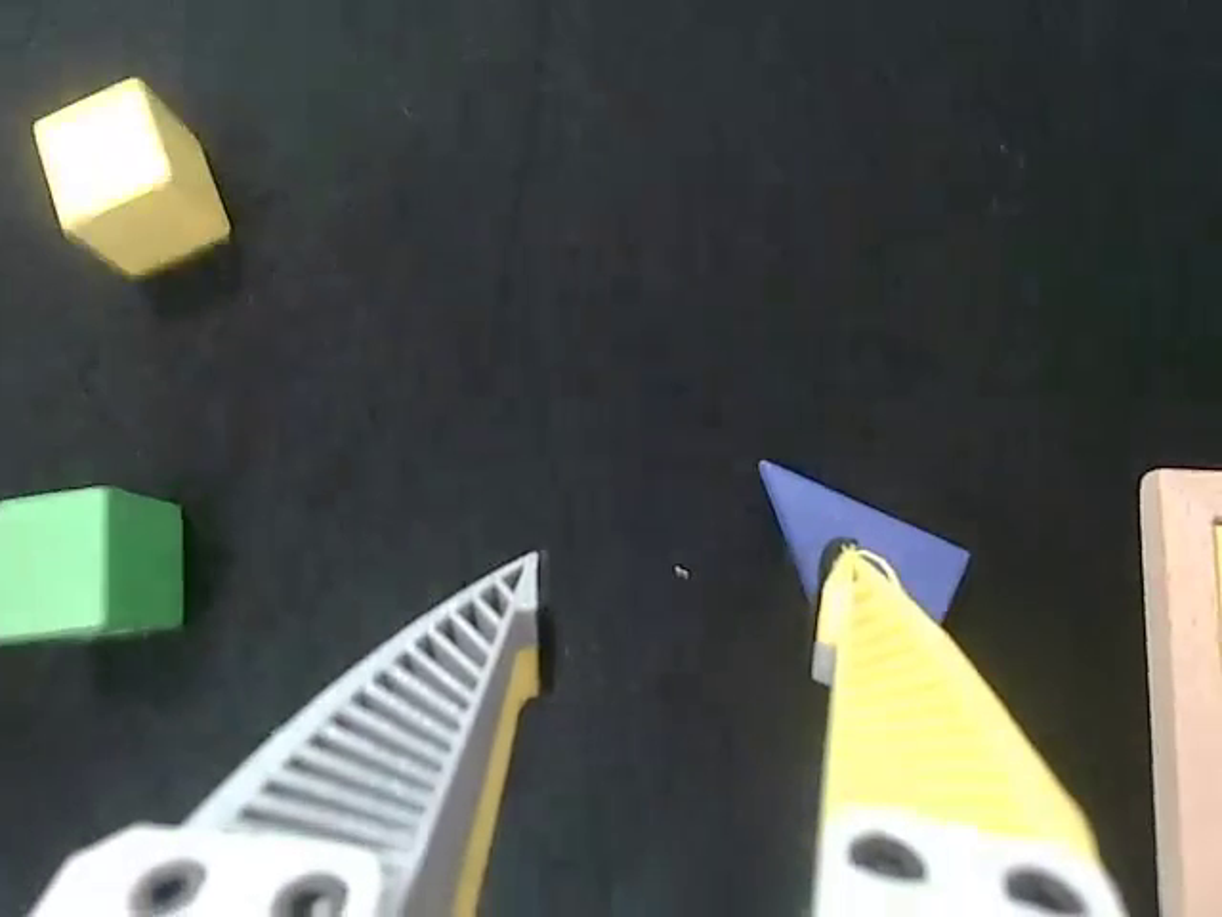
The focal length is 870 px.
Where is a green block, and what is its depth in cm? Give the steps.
Location: (86, 558)
Endpoints: (87, 487), (94, 636)
Size in pixels = sqrt((94 - 87)^2 + (636 - 487)^2) = 149 px
True size ≈ 3.1 cm
Depth = focal length * true size / size in pixels = 870 * 3.1 / 149 = 18.1 cm
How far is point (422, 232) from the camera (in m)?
0.222
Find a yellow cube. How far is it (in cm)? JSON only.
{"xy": [132, 172], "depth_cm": 20.8}
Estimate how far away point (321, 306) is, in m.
0.221
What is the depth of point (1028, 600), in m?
0.185
